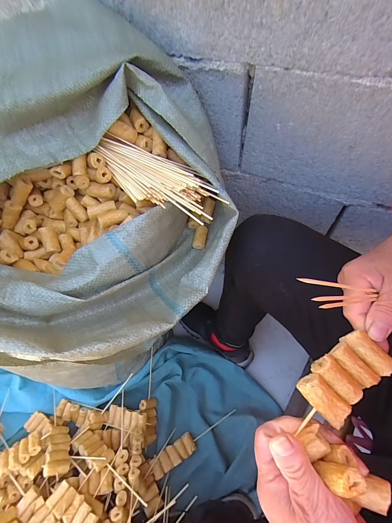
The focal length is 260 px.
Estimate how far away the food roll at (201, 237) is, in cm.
42.6
